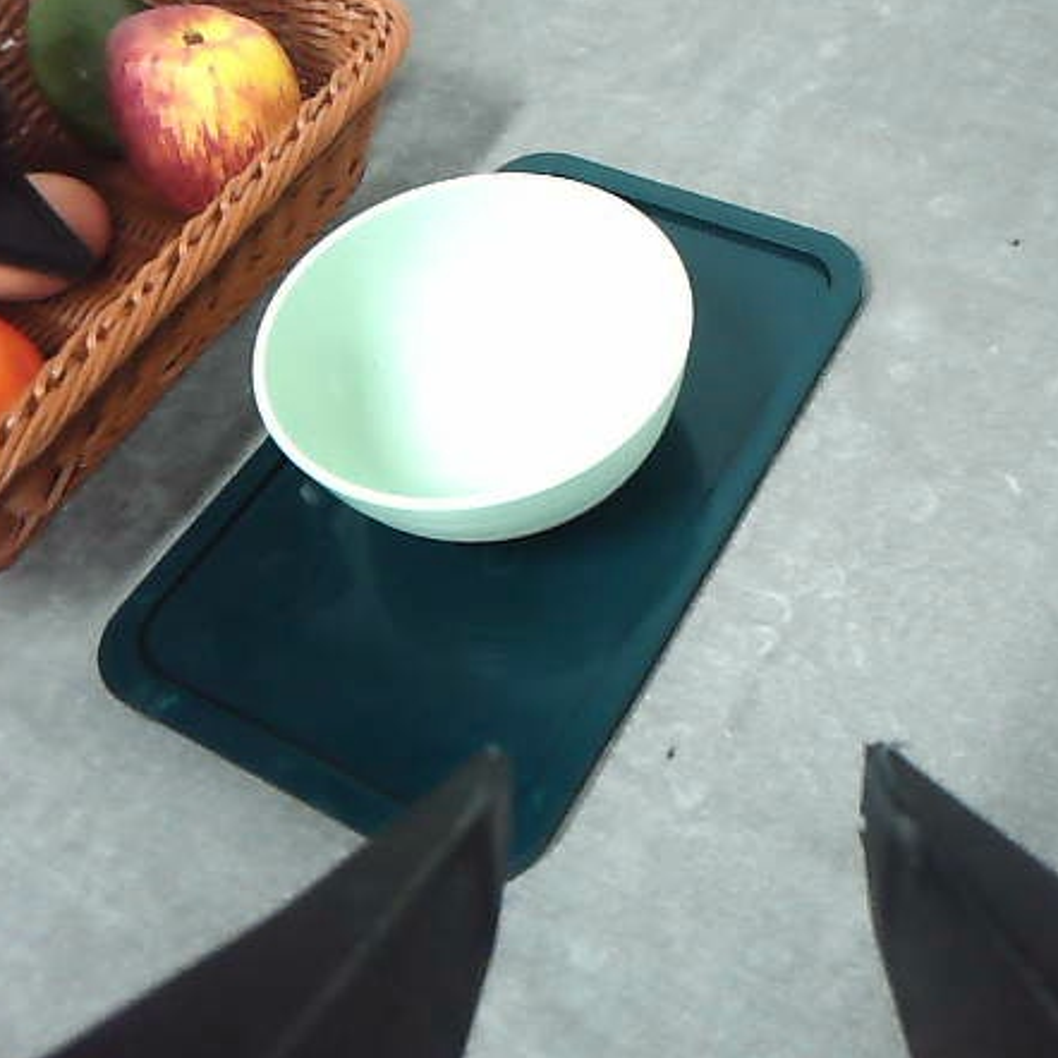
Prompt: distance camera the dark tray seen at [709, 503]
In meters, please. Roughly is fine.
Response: Around 0.36 m.

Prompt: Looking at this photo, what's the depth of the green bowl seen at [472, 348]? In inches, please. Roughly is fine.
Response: Around 15 in.

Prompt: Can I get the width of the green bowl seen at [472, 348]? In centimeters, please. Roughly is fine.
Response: Around 13 cm.

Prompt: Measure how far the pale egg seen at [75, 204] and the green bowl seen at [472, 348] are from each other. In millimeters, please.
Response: Around 160 mm.

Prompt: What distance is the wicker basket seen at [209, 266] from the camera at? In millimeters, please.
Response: Around 362 mm.

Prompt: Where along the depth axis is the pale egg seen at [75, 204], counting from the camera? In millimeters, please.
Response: Around 399 mm.

